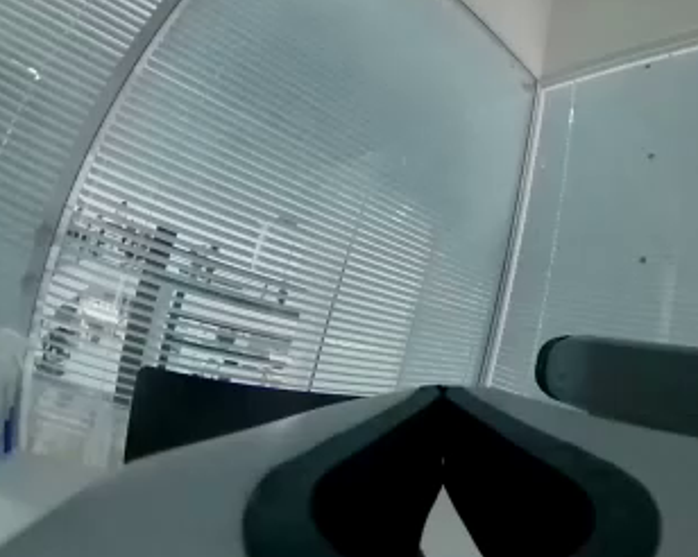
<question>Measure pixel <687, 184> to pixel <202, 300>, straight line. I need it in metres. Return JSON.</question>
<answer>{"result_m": 1.280}</answer>
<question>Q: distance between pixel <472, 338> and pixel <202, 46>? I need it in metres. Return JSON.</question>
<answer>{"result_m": 1.123}</answer>
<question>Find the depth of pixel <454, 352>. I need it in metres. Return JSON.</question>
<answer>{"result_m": 1.068}</answer>
